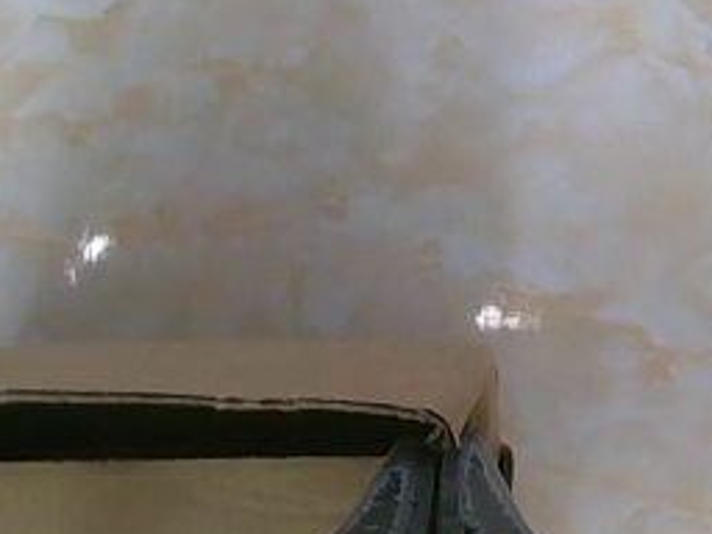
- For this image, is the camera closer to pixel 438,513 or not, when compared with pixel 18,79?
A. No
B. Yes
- B
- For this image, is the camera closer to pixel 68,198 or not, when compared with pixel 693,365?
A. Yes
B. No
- B
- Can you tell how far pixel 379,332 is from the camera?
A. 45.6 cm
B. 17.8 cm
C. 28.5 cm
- C
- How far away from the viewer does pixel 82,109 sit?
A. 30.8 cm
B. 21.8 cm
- A
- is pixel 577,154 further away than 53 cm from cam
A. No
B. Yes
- A
